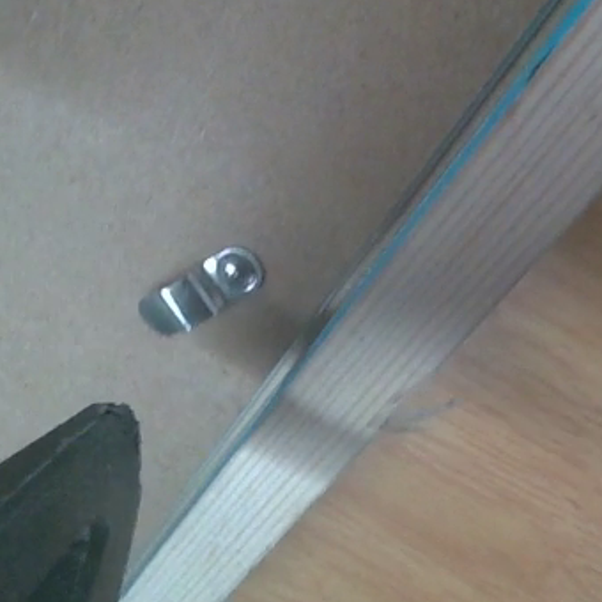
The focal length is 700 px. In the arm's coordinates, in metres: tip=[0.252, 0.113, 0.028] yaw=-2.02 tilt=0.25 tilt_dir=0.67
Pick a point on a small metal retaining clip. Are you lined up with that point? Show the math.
Small metal retaining clip: at (204, 289)
Spot straight below the gripper: (388, 416)
Offset right in the picture ≈ -0.034 m
Offset up in the picture ≈ 0.011 m
Picture right, in the arm's axes = (cos(yaw), sin(yaw)) = (cos(-2.02), sin(-2.02)) = (-0.434, -0.901)
Picture up, in the arm's axes = (-sin(yaw), cos(yaw)) = (0.901, -0.434)
Move = offset right × picture right + offset up × picture up = -0.034 × (-0.434, -0.901) + 0.011 × (0.901, -0.434) = (0.025, 0.026) m
Goal = tip + move = (0.252, 0.113) + (0.025, 0.026) = (0.277, 0.139) m
Length of the move = √(0.025² + 0.026²) = 0.036 m
Lined up (within 0.02 m)? 0.036 ≥ 0.02, so no
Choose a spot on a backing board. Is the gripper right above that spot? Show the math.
Backing board: at (133, 11)
Spot straight below the gripper: (388, 416)
Offset right in the picture ≈ -0.042 m
Offset up in the picture ≈ 0.057 m
Picture right, in the arm's axes = (cos(yaw), sin(yaw)) = (cos(-2.02), sin(-2.02)) = (-0.434, -0.901)
Picture up, in the arm's axes = (-sin(yaw), cos(yaw)) = (0.901, -0.434)
Move = offset right × picture right + offset up × picture up = -0.042 × (-0.434, -0.901) + 0.057 × (0.901, -0.434) = (0.070, 0.013) m
Goal = tip + move = (0.252, 0.113) + (0.070, 0.013) = (0.322, 0.126) m
Length of the move = √(0.070² + 0.013²) = 0.071 m
Lined up (within 0.02 m)? 0.071 ≥ 0.02, so no
